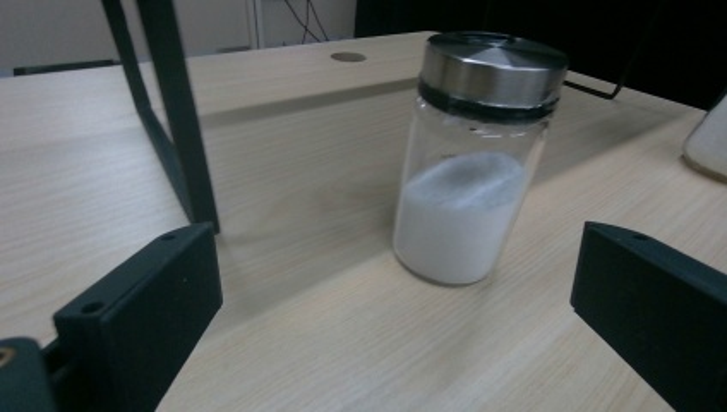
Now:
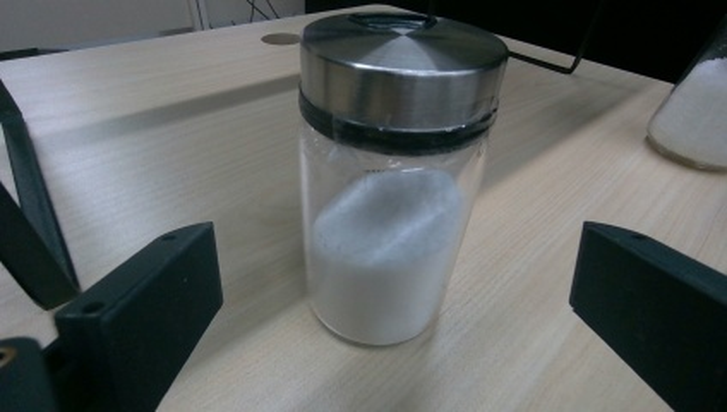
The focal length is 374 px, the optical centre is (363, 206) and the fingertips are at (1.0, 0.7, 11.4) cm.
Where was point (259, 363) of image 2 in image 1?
[358, 288]
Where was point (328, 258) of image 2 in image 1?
[423, 203]
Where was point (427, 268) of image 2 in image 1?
[498, 217]
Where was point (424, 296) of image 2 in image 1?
[491, 243]
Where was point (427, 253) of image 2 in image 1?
[499, 204]
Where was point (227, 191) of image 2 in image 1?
[317, 171]
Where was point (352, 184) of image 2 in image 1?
[451, 147]
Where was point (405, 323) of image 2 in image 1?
[473, 266]
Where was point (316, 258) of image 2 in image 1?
[411, 205]
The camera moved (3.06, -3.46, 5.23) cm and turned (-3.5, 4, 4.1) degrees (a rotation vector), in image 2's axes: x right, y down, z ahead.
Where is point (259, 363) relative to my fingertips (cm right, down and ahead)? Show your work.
Match in image 1: (358, 288)
Lens distortion: small
Corrected for the turn = (358, 288) rotated by (3.5, -4, -4.1) degrees = (337, 266)
Parallax in y = 266 - 363 = -97 px
Pixels from centre = 266 - 206 = 60 px
Depth = (focal length · move down - pixels from centre · move ahead) / parallax = (374 · (-3.46) - 60 · 5.23) / (-97) = (-1294.04 - 313.8) / (-97) = -1607.84 / (-97) = 16.6 cm
Right of the camera = (x - centre x) · depth / focal length = (259 - 363) · 16.6 / 374 = -4.6 cm
Down from the camera = (y - centre y) · depth / focal length = (363 - 206) · 16.6 / 374 = 7.0 cm
Offset = (right, down, depth) - fingertips = (-4.6, 7.0, 16.6) - (1.0, 0.7, 11.4) = (-5.6, 6.3, 5.2) cm
Would the fingertips close on that exact spot? no
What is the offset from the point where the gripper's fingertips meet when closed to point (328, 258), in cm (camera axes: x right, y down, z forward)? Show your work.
Match in image 1: (423, 203)
Lens distortion: small
Corrected for the turn = (423, 203) rotated by (3.5, -4, -4.1) degrees = (395, 177)
Parallax in y = 177 - 258 = -81 px
Pixels from centre = 177 - 206 = -29 px
Depth = (focal length · move down - pixels from centre · move ahead) / parallax = (374 · (-3.46) - (-29) · 5.23) / (-81) = (-1294.04 - (-151.67)) / (-81) = -1142.37 / (-81) = 14.1 cm
Right of the camera = (x - centre x) · depth / focal length = (328 - 363) · 14.1 / 374 = -1.3 cm
Down from the camera = (y - centre y) · depth / focal length = (258 - 206) · 14.1 / 374 = 2.0 cm
Offset = (right, down, depth) - fingertips = (-1.3, 2.0, 14.1) - (1.0, 0.7, 11.4) = (-2.3, 1.3, 2.7) cm
Would the fingertips close on that exact spot? no
